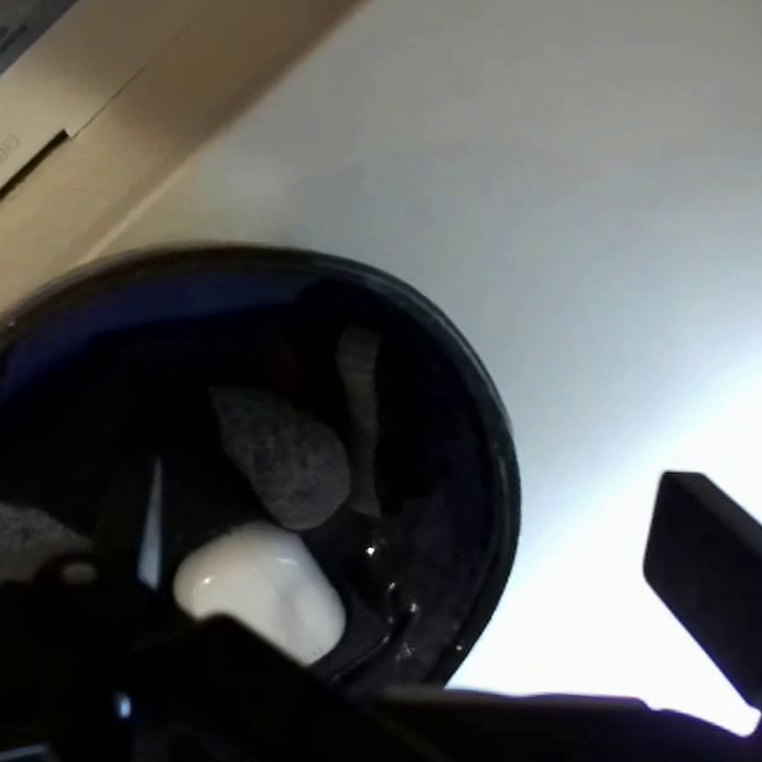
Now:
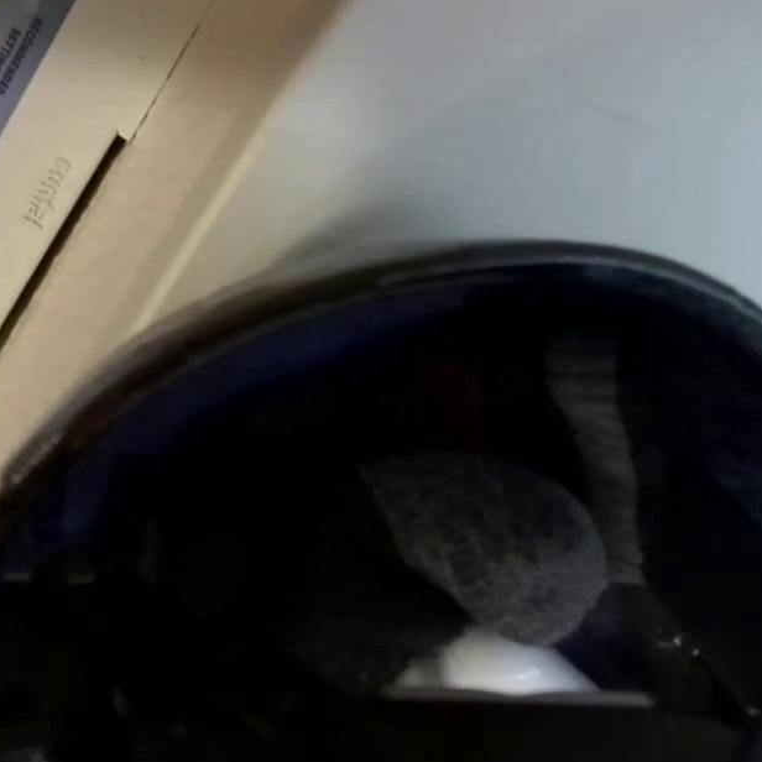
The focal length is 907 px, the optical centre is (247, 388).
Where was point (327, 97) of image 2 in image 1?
[239, 145]
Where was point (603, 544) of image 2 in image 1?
[349, 473]
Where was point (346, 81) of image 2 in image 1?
[253, 138]
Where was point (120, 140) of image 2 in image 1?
[64, 135]
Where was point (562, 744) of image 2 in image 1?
on the gripper
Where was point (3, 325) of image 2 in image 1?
out of view
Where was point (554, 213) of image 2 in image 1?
[366, 258]
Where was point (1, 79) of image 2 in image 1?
out of view
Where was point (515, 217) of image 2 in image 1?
[341, 254]
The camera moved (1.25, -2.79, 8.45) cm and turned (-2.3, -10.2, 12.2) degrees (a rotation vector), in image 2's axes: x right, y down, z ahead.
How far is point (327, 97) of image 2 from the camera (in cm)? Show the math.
Match in image 1: (239, 145)
Lens distortion: small
Without the rotation = (239, 145) rotated by (2.3, 10.2, -12.2) degrees = (345, 93)
Parallax in x = 345 − 327 = 18 px
Pixels from centre = 345 − 247 = 98 px
Depth = (focal length × move right − pixels from centre × move ahead) ÷ parallax = (907 × 1.25 − 98 × 8.45) ÷ 18 = (1133.75 − 828.1) ÷ 18 = 305.65 ÷ 18 = 17.0 cm
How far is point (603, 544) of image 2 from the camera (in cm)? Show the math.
Match in image 1: (349, 473)
Lens distortion: small
Without the rotation = (349, 473) rotated by (2.3, 10.2, -12.2) degrees = (529, 397)
Parallax in y = 397 − 544 = -147 px
Pixels from centre = 397 − 388 = 9 px
Depth = (focal length × move down − pixels from centre × move ahead) ÷ parallax = (907 × (-2.79) − 9 × 8.45) ÷ (-147) = (-2530.53 − 76.05) ÷ (-147) = -2606.58 ÷ (-147) = 17.7 cm
